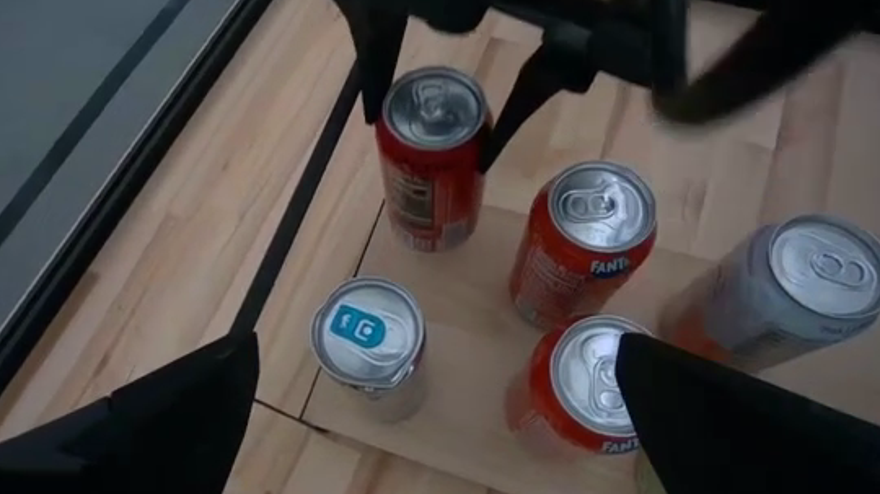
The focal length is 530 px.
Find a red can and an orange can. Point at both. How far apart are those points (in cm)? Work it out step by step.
Red can: pixel (432, 124), depth ≈ 27.2 cm
Orange can: pixel (563, 401), depth ≈ 23.3 cm
Offset across the image ≈ 14.4 cm
Depth offset = 27.2 − 23.3 = 3.9 cm
Total distance = √(offset across the image² + depth offset²) = √(14.4² + 3.9²) = 14.9 cm
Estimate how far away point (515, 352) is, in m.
0.365
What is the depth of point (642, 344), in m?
0.100
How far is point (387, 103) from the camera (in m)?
0.279
